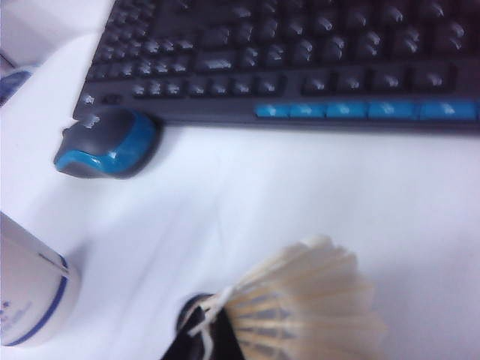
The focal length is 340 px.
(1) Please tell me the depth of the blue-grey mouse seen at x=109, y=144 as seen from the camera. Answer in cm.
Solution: 23.9 cm
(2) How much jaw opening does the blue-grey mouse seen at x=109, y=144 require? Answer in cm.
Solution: 5.0 cm
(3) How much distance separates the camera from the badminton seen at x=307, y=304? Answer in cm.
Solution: 12.9 cm
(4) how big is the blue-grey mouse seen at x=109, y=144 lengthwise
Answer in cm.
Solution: 7.3 cm
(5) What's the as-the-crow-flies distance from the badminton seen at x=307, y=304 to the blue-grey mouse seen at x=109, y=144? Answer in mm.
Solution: 176 mm
